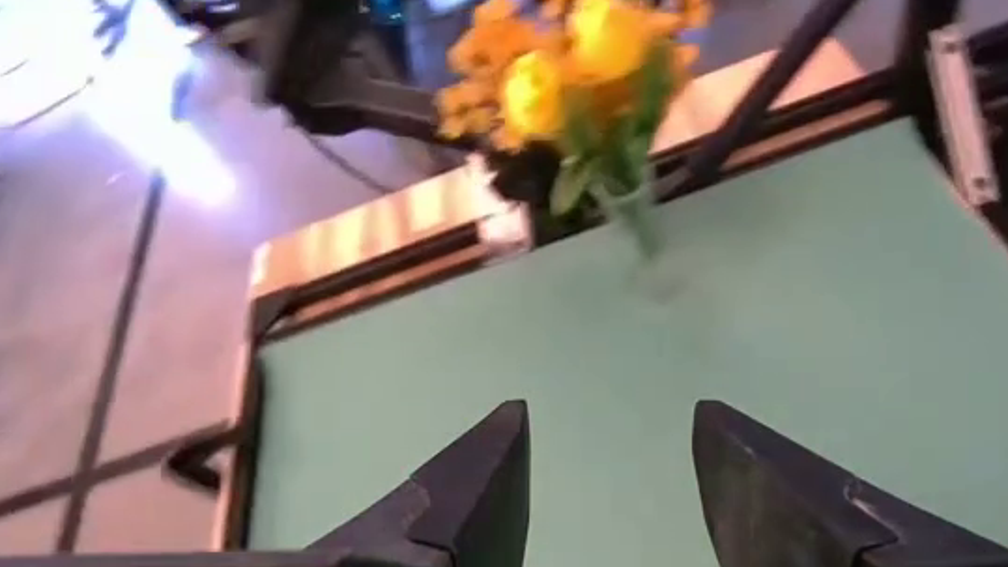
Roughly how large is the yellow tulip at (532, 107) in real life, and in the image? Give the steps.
True span ≈ 4.6 cm
Edge pixels: (532, 53), (532, 137)
Apparent span = 137 - 53 = 84 px
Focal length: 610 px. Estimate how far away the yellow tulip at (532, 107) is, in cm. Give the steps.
Distance = focal length * true span / apparent span = 610 * 4.6 / 84 = 33.4 cm
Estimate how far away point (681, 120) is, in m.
0.669
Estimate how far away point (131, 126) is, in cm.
288.2
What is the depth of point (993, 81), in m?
0.563
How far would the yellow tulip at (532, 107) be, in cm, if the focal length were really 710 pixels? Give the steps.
Distance = focal length * true span / apparent span = 710 * 4.6 / 84 = 38.9 cm
